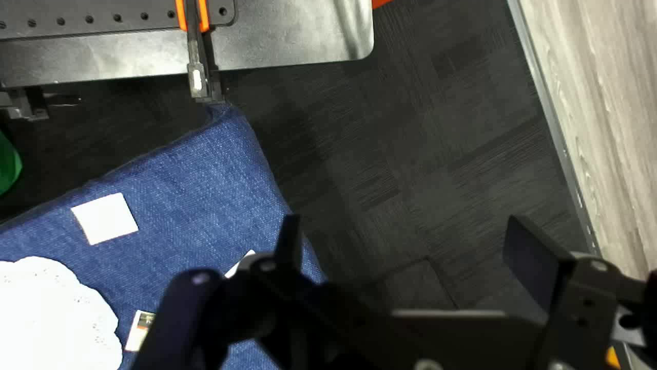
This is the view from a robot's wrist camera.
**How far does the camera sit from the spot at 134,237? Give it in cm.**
52.8cm

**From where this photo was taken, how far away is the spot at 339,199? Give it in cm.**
130.1cm

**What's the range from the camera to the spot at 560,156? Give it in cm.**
139.7cm

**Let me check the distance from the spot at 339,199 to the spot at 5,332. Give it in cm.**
93.0cm

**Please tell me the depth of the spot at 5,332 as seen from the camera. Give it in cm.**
51.7cm

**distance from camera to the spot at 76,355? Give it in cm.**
54.1cm

